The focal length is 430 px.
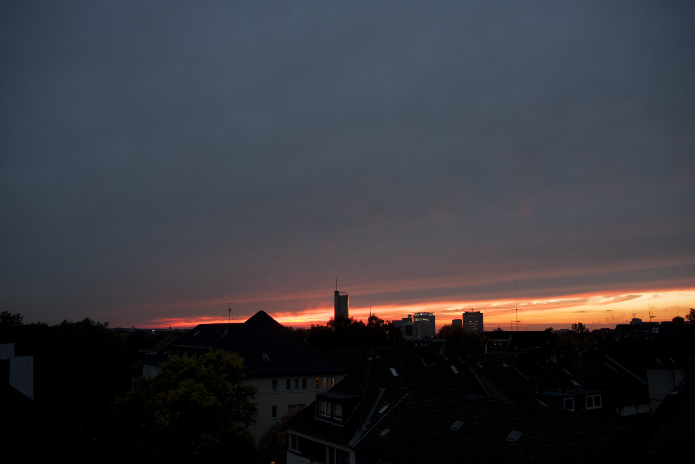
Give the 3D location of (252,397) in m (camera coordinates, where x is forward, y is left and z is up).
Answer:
(34.88, 7.66, -13.36)

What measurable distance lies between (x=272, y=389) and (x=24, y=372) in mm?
24988

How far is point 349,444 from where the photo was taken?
28141 mm

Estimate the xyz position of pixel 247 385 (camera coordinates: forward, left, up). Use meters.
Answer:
(46.19, 10.70, -16.41)

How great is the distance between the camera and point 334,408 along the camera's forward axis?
32.3 meters

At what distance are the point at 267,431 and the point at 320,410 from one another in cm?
843

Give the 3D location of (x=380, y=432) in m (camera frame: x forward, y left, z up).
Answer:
(27.86, -2.15, -12.95)

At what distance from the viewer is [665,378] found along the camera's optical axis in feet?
66.7

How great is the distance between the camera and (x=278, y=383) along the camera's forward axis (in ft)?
164

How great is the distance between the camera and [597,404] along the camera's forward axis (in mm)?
45250

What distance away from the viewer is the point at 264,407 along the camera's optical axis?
1905 inches

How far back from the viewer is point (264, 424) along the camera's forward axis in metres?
47.7

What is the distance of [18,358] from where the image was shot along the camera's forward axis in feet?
103

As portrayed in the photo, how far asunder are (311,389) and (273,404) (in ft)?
17.8

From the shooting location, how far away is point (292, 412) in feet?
165
